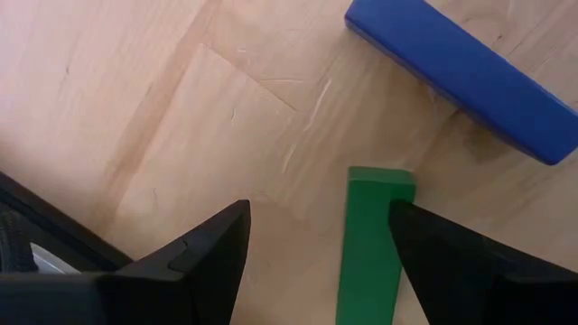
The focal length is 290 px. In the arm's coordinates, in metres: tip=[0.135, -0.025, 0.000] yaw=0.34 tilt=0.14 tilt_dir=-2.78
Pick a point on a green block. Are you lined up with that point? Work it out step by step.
Green block: pixel (377, 185)
Where the gripper would land: (320, 197)
Offset right in the image ≈ 0.020 m
Offset up in the image ≈ 0.013 m
Image right, in the arm's axes = (cos(yaw), sin(yaw)) = (cos(0.34), sin(0.34)) = (0.943, 0.333)
Image up, in the arm's axes = (-sin(yaw), cos(yaw)) = (-0.333, 0.943)
Move = offset right × image right + offset up × image up = 0.020 × (0.943, 0.333) + 0.013 × (-0.333, 0.943) = (0.015, 0.019) m
Goal = tip + move = (0.135, -0.025) + (0.015, 0.019) = (0.150, -0.006) m
Distance to move = √(0.015² + 0.019²) = 0.024 m
Lined up (within 0.02 m)? 0.024 ≥ 0.02, so no
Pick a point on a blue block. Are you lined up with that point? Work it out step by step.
Blue block: pixel (507, 102)
Where the gripper would land: (320, 197)
Offset right in the image ≈ 0.051 m
Offset up in the image ≈ 0.045 m
Image right, in the arm's axes = (cos(yaw), sin(yaw)) = (cos(0.34), sin(0.34)) = (0.943, 0.333)
Image up, in the arm's axes = (-sin(yaw), cos(yaw)) = (-0.333, 0.943)
Move = offset right × image right + offset up × image up = 0.051 × (0.943, 0.333) + 0.045 × (-0.333, 0.943) = (0.033, 0.059) m
Goal = tip + move = (0.135, -0.025) + (0.033, 0.059) = (0.168, 0.034) m
Distance to move = √(0.033² + 0.059²) = 0.068 m
Lined up (within 0.02 m)? 0.068 ≥ 0.02, so no
